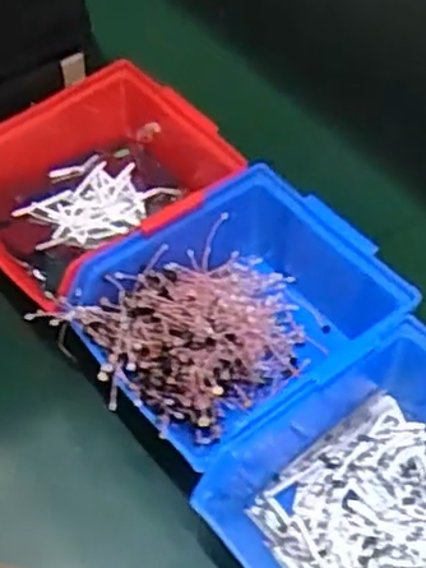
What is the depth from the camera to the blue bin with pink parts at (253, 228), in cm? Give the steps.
Edges: (164, 437), (388, 268)
Physical size parallel to the image plane ≈ 14.6 cm
Size in the image = sqrt((388 - 164)^2 + (437 - 268)^2) = 281 px
Focal length ≈ 820 px
Depth = focal length * physical size / size in the image = 820 * 14.6 / 281 = 42.6 cm
